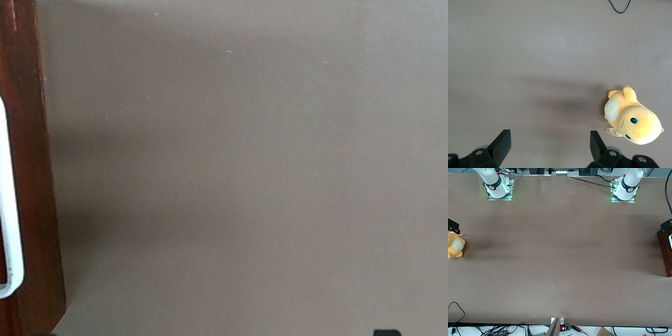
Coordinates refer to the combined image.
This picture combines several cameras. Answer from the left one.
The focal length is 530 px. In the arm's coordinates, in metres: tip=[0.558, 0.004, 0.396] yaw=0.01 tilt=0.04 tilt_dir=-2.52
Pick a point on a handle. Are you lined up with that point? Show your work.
Handle: at (1, 191)
Spot straight below the gripper: (251, 123)
Error right in the image ≈ -0.190 m
Error up in the image ≈ -0.029 m
Image right, in the arm's axes = (cos(yaw), sin(yaw)) = (cos(0.01), sin(0.01)) = (1.000, 0.010)
Image up, in the arm's axes = (-sin(yaw), cos(yaw)) = (-0.010, 1.000)
Move = error right × image right + error up × image up = -0.190 × (1.000, 0.010) + (-0.029) × (-0.010, 1.000) = (-0.190, -0.031) m
Goal = tip + move = (0.558, 0.004) + (-0.190, -0.031) = (0.368, -0.027) m
Length of the move = √((-0.190)² + (-0.031)²) = 0.193 m
Lined up (within 0.02 m)? 0.193 ≥ 0.02, so no
